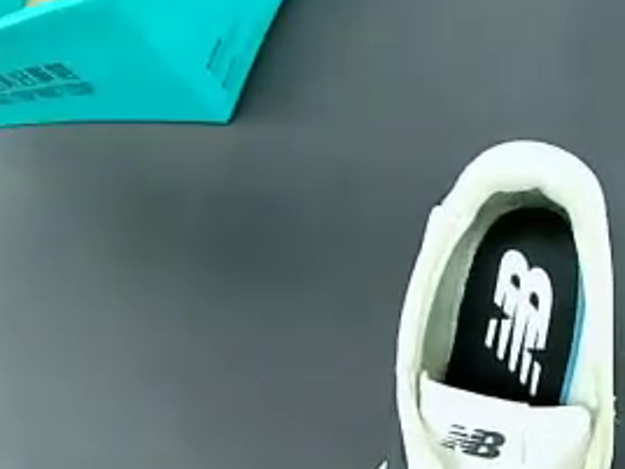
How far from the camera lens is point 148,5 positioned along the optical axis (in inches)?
8.12

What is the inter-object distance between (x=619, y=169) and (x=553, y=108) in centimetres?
5.2

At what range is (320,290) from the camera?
0.875 feet

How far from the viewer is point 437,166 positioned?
10.33 inches

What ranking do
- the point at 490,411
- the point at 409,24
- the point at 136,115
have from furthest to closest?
the point at 136,115
the point at 409,24
the point at 490,411

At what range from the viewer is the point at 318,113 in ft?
0.959

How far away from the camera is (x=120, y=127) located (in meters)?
0.344

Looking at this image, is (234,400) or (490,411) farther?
(234,400)

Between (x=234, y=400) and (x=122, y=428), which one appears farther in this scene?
(x=122, y=428)

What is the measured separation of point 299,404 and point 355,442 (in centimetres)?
3.7

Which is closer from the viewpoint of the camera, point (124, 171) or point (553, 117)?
point (553, 117)

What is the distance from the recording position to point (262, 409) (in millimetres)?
263

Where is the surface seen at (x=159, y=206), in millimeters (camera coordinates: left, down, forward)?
(103, -21, 314)

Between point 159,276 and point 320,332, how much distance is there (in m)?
0.114

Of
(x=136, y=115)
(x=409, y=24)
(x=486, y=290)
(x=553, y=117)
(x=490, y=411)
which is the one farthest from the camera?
(x=136, y=115)

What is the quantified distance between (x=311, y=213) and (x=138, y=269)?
0.123m

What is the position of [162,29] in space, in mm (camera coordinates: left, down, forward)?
(83, -99, 222)

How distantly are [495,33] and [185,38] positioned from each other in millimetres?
181

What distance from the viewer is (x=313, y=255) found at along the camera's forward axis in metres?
0.272

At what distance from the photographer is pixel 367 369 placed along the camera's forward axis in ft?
0.818

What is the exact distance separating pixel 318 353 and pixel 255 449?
6.7cm

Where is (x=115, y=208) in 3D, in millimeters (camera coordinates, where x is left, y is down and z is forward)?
(142, -22, 327)

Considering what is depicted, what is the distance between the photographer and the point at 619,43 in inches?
9.80
